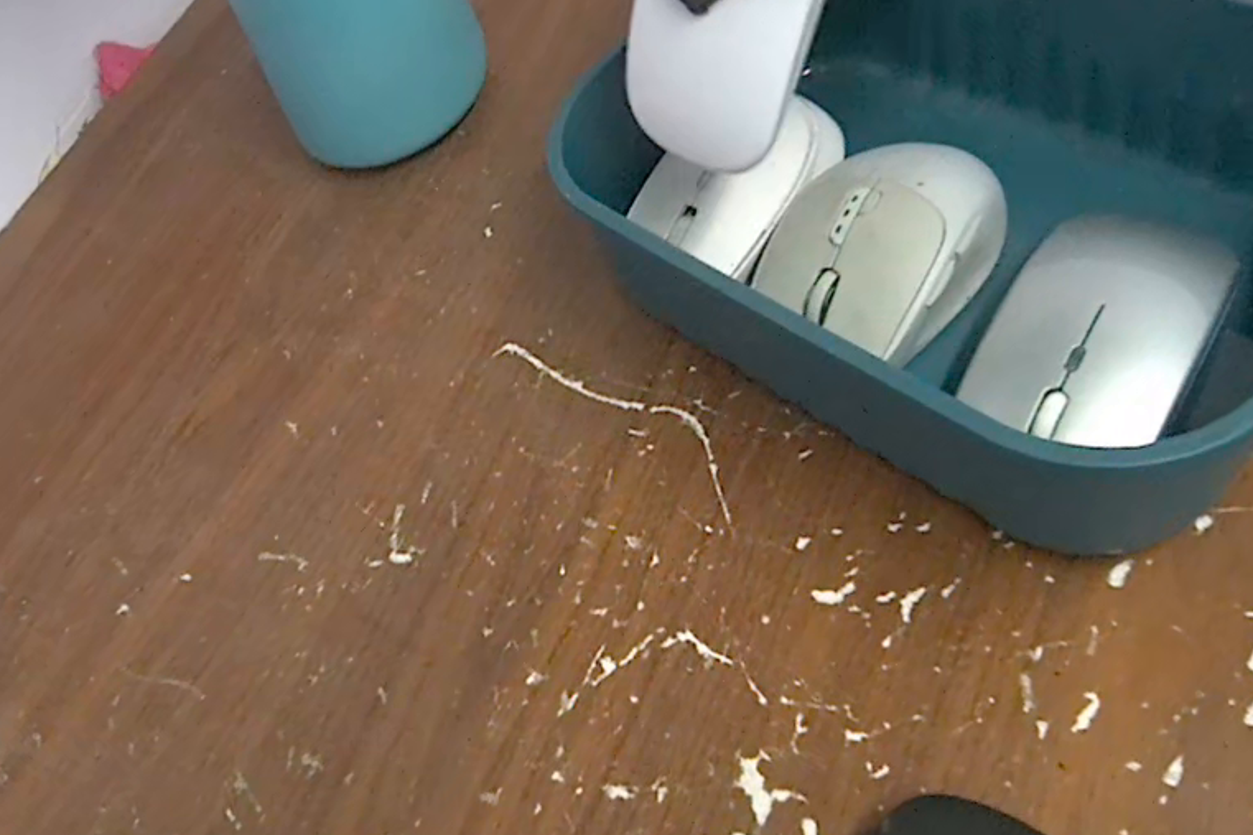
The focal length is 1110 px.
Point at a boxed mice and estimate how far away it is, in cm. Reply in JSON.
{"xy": [880, 242], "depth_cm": 34.6}
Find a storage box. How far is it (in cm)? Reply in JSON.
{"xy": [1094, 498], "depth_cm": 27.5}
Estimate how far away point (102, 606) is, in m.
0.417
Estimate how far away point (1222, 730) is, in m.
0.281
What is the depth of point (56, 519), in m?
0.453
